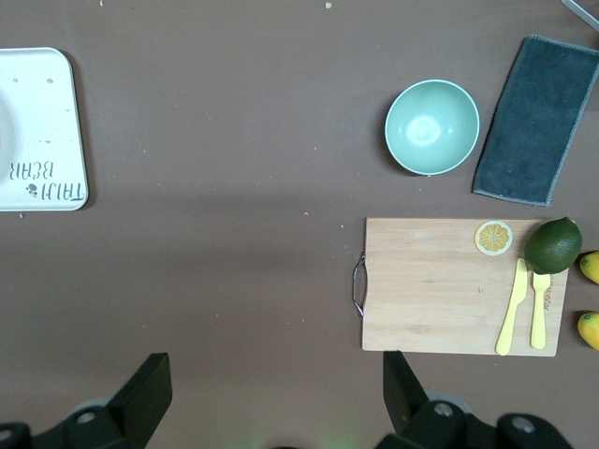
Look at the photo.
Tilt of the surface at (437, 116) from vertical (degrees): 71
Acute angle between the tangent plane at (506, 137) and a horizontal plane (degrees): 1
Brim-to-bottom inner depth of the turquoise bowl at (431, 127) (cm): 4
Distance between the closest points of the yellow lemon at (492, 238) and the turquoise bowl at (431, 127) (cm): 11
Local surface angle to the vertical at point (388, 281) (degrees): 89
